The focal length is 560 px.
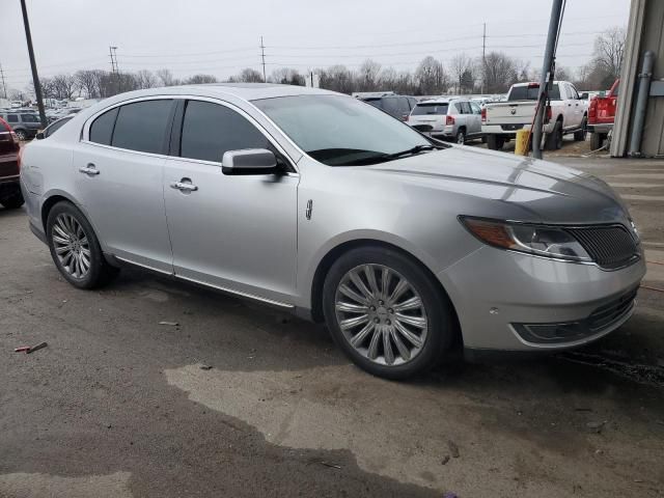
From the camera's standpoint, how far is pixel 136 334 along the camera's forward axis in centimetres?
408

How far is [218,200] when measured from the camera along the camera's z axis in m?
3.68

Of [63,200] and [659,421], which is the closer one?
[659,421]

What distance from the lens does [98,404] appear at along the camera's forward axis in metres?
3.16

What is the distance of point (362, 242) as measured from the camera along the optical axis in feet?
10.3

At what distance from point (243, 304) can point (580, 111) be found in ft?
52.6

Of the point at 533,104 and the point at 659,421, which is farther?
the point at 533,104

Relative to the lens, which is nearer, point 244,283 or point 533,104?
point 244,283

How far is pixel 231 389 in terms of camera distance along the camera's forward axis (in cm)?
328

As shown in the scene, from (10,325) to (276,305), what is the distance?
2.24 metres

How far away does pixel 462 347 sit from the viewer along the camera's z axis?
3.06 meters

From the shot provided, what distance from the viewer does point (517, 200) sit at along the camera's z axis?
2.86m

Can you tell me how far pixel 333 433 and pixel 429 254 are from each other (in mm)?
1025

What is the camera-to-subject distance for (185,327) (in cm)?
418

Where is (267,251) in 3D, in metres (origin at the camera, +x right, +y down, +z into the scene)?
(-0.41, 0.02, 3.52)

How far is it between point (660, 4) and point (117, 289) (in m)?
11.2

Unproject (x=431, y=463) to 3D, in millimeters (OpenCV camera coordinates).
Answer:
(456, 986, 2578)

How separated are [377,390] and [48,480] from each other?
169 cm

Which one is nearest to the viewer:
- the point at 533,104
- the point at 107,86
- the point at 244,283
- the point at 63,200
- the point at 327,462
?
the point at 327,462

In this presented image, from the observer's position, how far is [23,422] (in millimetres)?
3004

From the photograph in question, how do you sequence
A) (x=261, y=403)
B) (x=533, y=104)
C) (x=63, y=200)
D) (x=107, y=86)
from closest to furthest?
(x=261, y=403) < (x=63, y=200) < (x=533, y=104) < (x=107, y=86)

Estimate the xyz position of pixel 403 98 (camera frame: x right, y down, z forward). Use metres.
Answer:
(2.84, -6.02, 22.36)

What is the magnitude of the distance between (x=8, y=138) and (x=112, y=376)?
719cm
